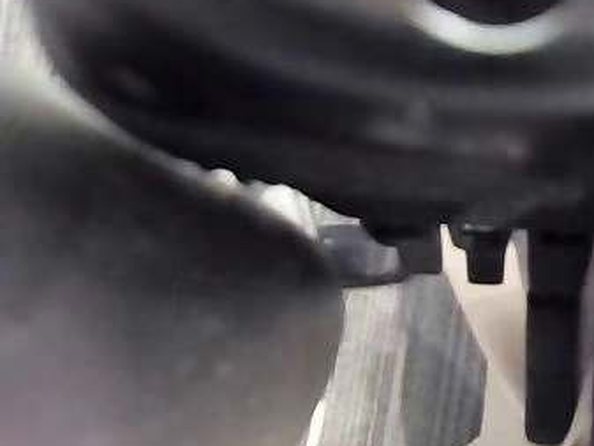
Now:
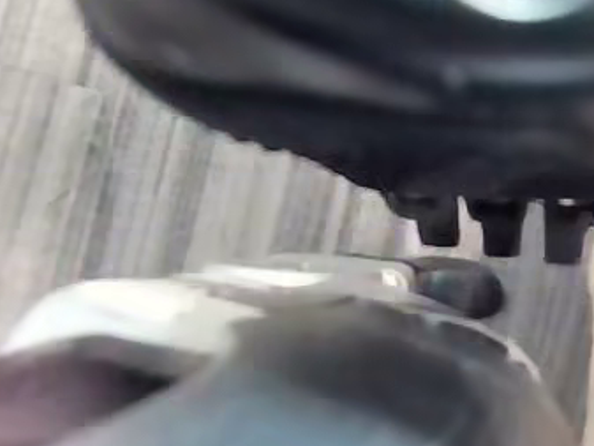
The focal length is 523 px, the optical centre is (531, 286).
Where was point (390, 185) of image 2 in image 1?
on the gripper
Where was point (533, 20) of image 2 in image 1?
moved
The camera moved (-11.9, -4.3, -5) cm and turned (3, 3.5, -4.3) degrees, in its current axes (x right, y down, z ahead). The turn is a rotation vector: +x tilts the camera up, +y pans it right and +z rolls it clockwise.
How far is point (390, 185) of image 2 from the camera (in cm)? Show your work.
Match in image 1: it moves with the camera, so can't triangulate
Depth ≈ 7.2 cm
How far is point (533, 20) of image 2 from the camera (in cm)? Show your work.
Match in image 1: it moved, so can't triangulate
Depth ≈ 4.7 cm
